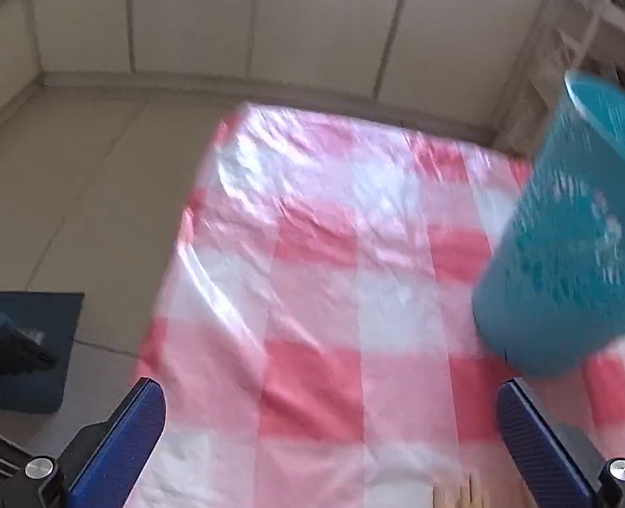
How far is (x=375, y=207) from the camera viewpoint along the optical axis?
0.31 m

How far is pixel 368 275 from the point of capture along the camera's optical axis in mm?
263

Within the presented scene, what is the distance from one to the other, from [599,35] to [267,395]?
3.906 ft

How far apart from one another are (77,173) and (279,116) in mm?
764

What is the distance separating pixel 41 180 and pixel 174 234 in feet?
1.38

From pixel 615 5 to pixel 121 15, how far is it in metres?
1.24

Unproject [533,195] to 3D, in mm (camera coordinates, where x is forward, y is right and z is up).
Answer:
(190, 114, 31)

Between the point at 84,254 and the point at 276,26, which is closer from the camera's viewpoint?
the point at 84,254

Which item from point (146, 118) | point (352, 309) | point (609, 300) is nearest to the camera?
point (609, 300)

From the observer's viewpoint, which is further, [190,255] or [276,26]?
[276,26]

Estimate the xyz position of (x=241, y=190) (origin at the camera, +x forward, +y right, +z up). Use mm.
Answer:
(291, -51, 46)

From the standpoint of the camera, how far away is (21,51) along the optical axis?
0.91 m

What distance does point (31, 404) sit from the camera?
512 mm

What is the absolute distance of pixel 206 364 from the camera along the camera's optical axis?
0.20 metres

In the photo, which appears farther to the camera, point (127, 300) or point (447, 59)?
point (447, 59)

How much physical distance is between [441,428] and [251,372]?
10.8 cm

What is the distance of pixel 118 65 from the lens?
1060mm

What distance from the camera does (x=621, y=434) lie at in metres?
0.20

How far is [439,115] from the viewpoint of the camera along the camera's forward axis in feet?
3.71

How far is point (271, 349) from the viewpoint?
8.61 inches

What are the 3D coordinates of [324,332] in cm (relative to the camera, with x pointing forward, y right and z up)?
(23.2, 0.7, -4.4)

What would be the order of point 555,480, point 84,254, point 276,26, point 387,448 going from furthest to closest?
point 276,26 → point 84,254 → point 387,448 → point 555,480

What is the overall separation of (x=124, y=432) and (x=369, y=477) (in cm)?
14.0
